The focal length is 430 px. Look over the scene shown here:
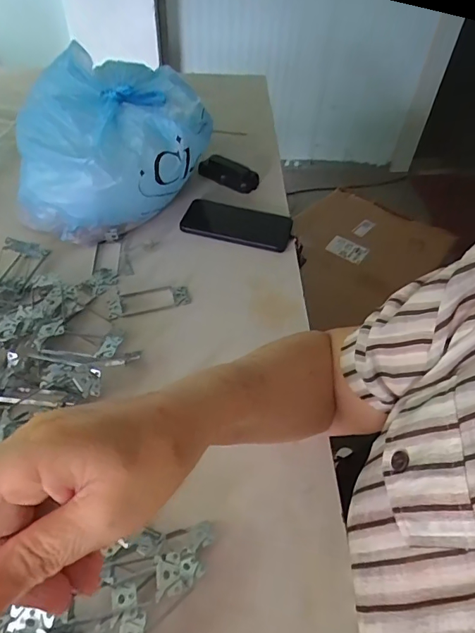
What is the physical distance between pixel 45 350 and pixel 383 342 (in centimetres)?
36.1

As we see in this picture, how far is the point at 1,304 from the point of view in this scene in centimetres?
53.9

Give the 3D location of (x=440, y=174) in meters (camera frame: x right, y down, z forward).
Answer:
(1.015, -0.711, 2.173)

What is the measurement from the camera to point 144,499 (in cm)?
20.8

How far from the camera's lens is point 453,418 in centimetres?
26.2

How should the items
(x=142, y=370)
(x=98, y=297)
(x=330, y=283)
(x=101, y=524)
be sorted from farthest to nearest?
(x=330, y=283)
(x=98, y=297)
(x=142, y=370)
(x=101, y=524)

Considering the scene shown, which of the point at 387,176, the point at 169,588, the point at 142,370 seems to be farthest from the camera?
the point at 387,176

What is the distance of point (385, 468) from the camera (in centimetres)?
29.2

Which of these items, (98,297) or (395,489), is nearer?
(395,489)

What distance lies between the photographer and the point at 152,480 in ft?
0.695

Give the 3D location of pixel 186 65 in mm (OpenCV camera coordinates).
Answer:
(-240, -1178, 2039)

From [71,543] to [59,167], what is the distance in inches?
20.09

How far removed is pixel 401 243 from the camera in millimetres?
1235

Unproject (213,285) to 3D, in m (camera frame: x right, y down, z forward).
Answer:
(-0.032, -0.043, 0.593)

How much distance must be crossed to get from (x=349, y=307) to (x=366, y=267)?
141 millimetres

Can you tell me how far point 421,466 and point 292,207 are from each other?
189.9cm

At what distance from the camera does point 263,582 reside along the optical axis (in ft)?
1.221

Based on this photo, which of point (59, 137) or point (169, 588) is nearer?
point (169, 588)

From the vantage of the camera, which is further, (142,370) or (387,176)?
(387,176)

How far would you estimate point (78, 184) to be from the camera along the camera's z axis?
0.570 metres

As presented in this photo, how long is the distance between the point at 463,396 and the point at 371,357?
0.085 m

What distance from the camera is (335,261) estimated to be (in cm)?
120.1

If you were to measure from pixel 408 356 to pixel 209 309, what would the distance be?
0.990 feet
